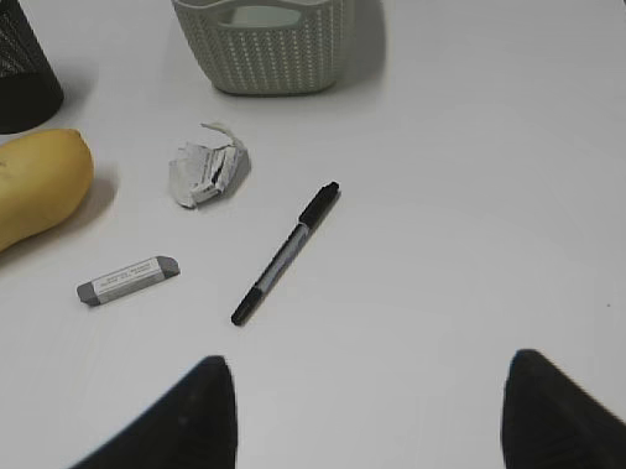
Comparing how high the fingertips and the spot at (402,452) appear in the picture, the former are higher.
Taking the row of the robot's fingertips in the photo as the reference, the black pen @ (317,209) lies above it.
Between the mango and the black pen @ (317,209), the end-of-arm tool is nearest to the black pen.
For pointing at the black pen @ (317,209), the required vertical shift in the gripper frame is down.
